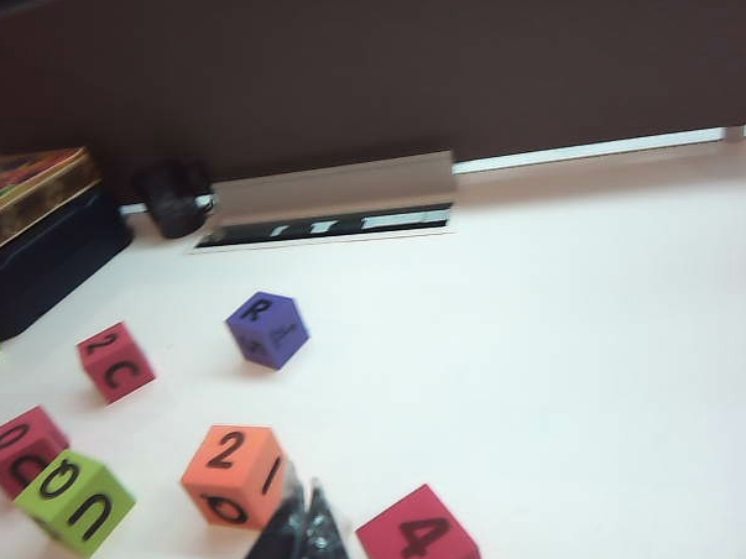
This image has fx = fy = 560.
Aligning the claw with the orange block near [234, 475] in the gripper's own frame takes 3 inches to the left and 9 inches down.
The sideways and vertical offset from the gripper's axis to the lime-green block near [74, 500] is 8 inches to the left and 10 inches down.
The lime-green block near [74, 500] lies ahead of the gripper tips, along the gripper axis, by 8 inches.
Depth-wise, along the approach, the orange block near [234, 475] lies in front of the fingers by 8 inches.
